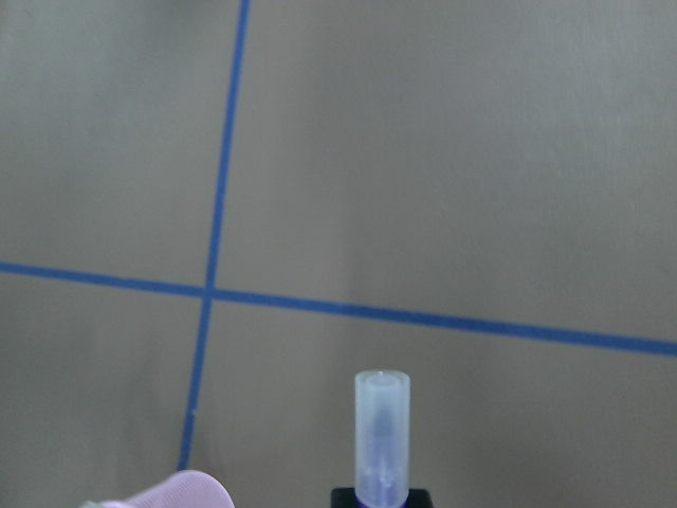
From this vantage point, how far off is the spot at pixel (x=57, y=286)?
19.7 inches

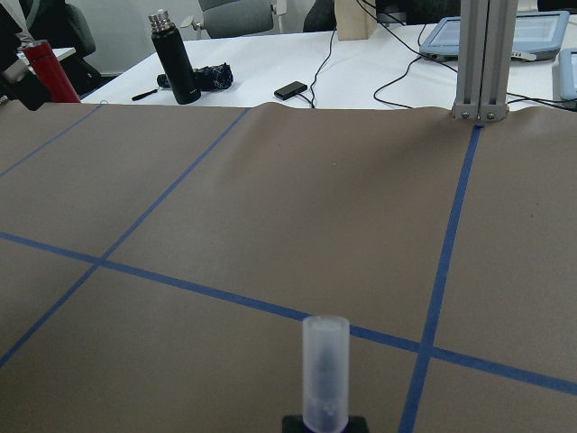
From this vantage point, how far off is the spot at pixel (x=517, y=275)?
15.2 inches

